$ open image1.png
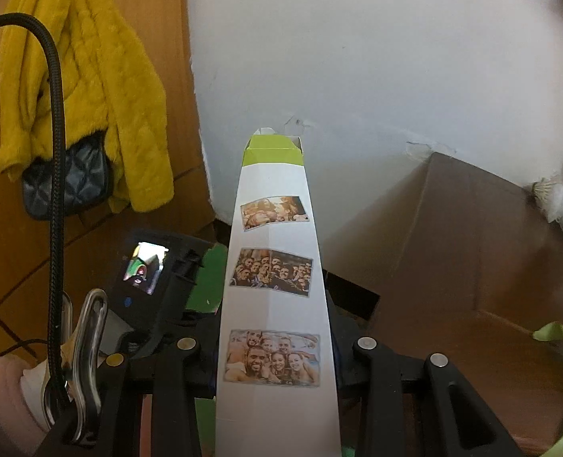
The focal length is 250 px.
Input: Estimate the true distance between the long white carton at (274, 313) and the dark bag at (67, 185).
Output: 0.497 metres.
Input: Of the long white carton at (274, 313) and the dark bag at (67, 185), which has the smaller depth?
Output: The long white carton.
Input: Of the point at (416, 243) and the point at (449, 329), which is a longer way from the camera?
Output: The point at (416, 243).
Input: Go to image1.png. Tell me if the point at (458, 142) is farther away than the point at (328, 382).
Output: Yep.
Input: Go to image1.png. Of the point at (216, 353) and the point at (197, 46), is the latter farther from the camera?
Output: Yep.
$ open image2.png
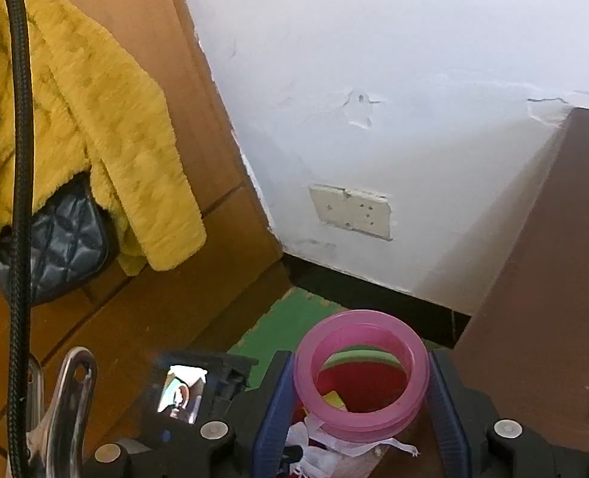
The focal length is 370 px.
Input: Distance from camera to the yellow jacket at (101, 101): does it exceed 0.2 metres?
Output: Yep.
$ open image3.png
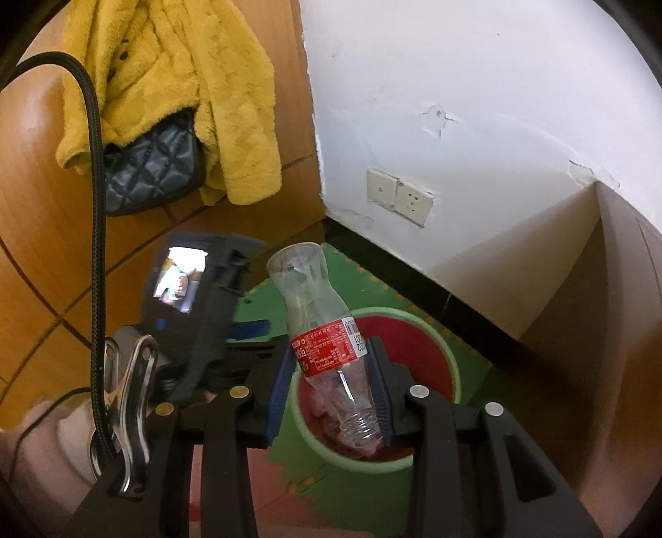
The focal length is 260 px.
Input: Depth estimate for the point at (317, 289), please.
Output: 0.120 metres.
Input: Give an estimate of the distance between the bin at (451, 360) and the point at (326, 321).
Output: 0.298 metres.
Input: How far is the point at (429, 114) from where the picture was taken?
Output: 0.361 metres.
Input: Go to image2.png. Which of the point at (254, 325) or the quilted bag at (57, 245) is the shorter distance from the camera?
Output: The quilted bag at (57, 245).
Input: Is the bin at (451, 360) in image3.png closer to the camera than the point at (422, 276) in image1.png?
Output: Nope.
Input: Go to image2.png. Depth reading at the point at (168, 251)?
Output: 0.547 metres.
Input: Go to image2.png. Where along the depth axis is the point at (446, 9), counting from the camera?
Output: 0.322 metres.
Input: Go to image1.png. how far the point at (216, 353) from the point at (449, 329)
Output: 0.126 metres.
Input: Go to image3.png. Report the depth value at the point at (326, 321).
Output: 0.114 metres.
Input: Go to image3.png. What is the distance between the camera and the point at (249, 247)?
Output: 0.177 metres.
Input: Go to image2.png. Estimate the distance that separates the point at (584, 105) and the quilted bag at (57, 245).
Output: 0.676 metres.
